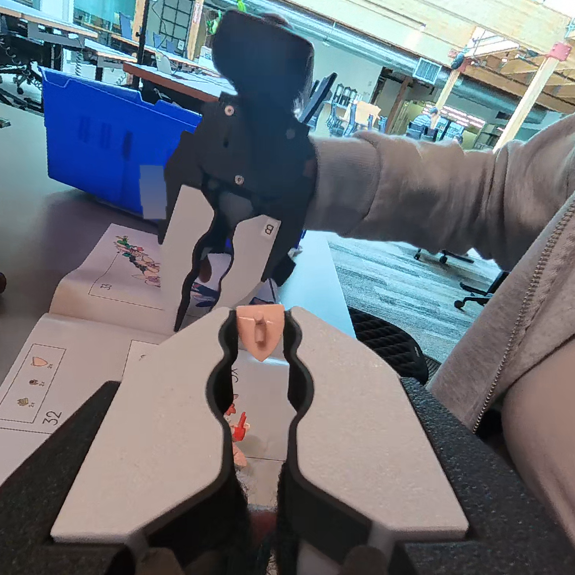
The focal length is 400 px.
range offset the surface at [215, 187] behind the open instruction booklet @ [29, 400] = 0.083 meters
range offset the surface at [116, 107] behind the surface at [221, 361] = 0.304 meters
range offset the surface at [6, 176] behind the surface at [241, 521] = 0.273 meters
